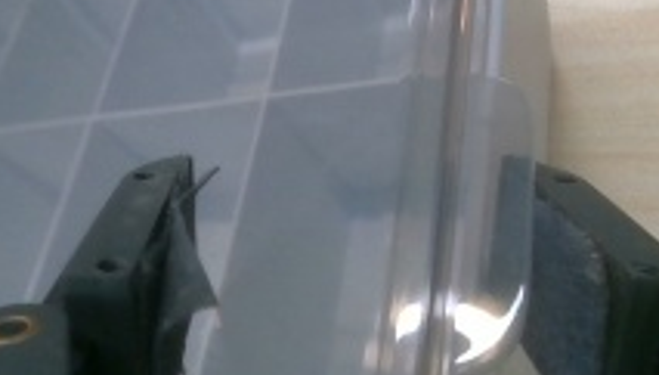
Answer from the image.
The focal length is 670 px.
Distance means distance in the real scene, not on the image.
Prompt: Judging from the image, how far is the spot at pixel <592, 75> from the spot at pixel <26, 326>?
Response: 17.5cm.

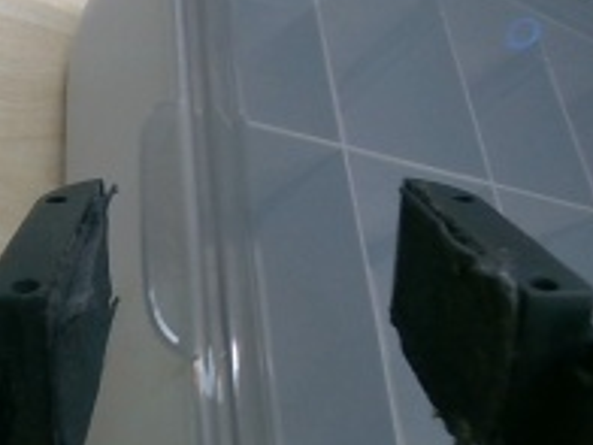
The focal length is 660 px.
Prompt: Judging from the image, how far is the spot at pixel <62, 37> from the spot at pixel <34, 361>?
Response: 15.6cm.

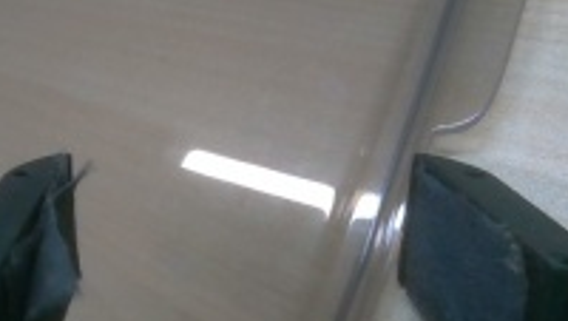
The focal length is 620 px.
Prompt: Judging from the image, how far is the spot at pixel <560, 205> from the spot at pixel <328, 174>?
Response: 4.6cm.

